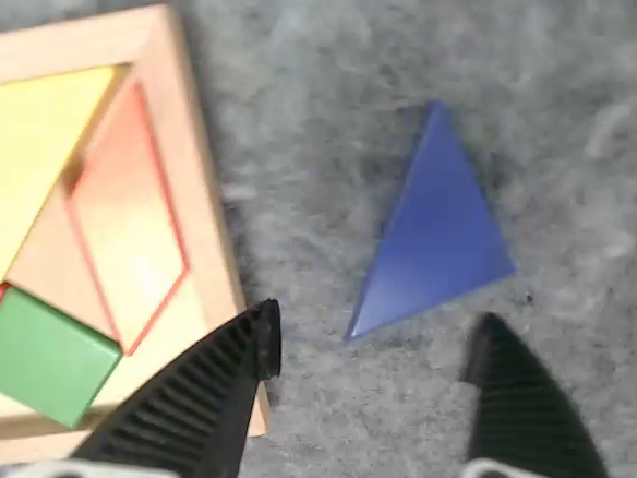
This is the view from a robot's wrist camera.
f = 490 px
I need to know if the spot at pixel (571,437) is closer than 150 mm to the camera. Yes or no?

Yes

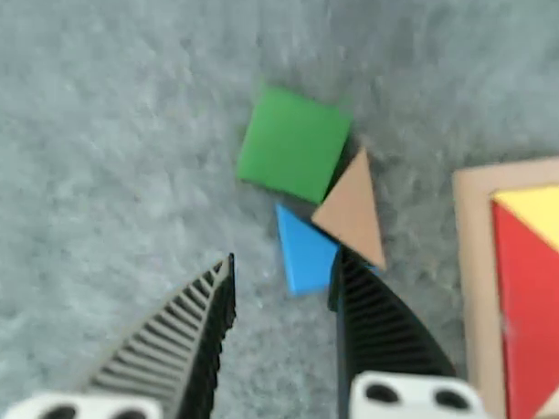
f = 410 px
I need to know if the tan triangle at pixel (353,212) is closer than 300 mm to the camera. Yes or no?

Yes

